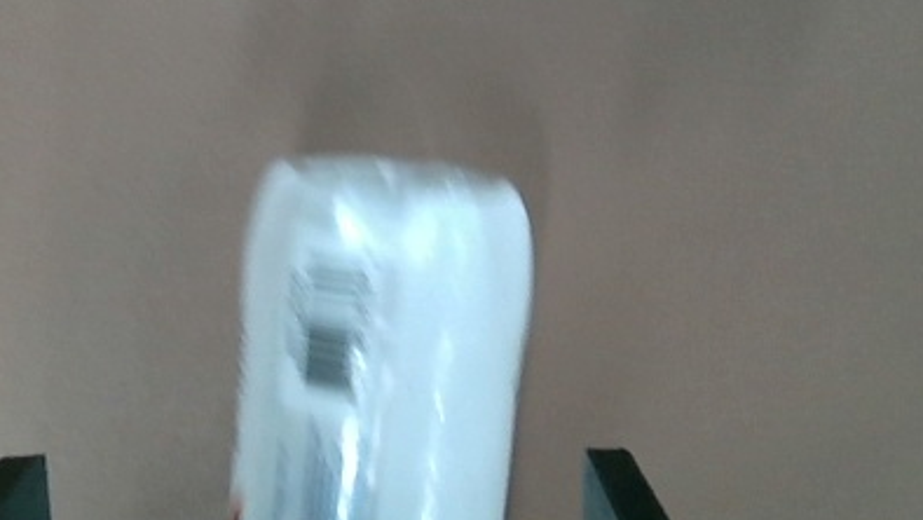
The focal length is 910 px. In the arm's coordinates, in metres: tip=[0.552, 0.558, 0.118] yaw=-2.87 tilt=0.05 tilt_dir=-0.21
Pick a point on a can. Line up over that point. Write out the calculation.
Can: at (383, 439)
Spot straight below the gripper: (334, 385)
Error right in the picture ≈ 0.011 m
Error up in the picture ≈ -0.013 m
Picture right, in the arm's axes = (cos(yaw), sin(yaw)) = (cos(-2.87), sin(-2.87)) = (-0.963, -0.268)
Picture up, in the arm's axes = (-sin(yaw), cos(yaw)) = (0.268, -0.963)
Move = error right × picture right + error up × picture up = 0.011 × (-0.963, -0.268) + (-0.013) × (0.268, -0.963) = (-0.014, 0.010) m
Goal = tip + move = (0.552, 0.558) + (-0.014, 0.010) = (0.538, 0.568) m
Distance to move = √((-0.014)² + 0.010²) = 0.017 m
Lined up to begin with (within 0.02 m)? 0.017 < 0.02, so yes
